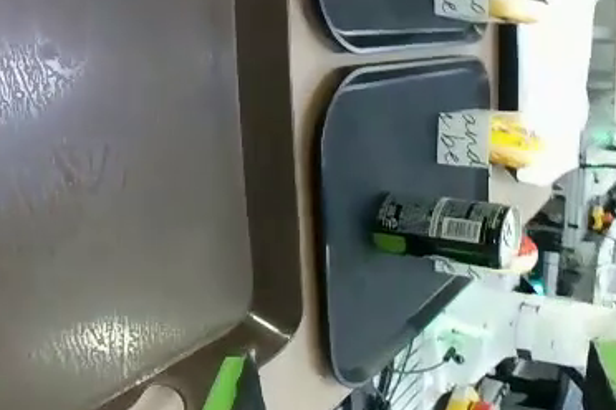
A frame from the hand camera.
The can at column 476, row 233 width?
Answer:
Maybe 4.6 cm.
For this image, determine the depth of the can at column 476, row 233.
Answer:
I'd say 43.8 cm.
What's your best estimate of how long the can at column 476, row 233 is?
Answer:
11.8 cm, roughly.
